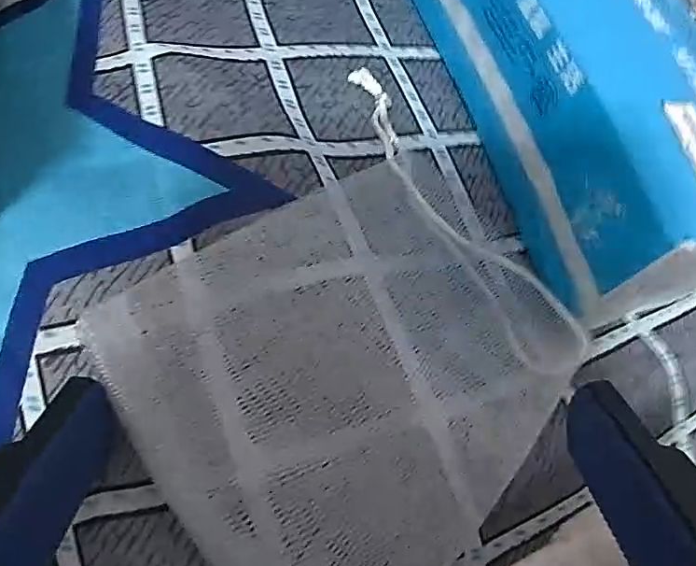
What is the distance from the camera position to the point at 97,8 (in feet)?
0.50

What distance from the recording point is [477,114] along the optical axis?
0.18 m

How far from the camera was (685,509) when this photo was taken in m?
0.07

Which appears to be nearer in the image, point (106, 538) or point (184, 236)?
point (106, 538)

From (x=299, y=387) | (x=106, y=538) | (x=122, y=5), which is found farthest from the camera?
(x=122, y=5)

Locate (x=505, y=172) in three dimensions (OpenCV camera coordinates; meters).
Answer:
(0.049, -0.034, 0.171)

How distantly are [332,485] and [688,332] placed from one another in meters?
0.13

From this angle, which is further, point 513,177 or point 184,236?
point 513,177

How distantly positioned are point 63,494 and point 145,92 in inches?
4.32

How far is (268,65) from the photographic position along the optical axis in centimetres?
16.8

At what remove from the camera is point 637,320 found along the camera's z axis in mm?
169

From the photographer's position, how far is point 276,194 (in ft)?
0.48

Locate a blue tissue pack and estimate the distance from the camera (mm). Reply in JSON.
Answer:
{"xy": [593, 100], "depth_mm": 129}

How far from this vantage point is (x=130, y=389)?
0.12 m

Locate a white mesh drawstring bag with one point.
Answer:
(341,371)

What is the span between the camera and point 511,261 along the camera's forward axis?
0.17 m

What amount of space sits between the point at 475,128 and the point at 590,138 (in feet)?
0.19

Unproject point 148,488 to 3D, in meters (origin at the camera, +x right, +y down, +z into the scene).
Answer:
(-0.041, 0.043, 0.108)

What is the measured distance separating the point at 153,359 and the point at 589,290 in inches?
4.30
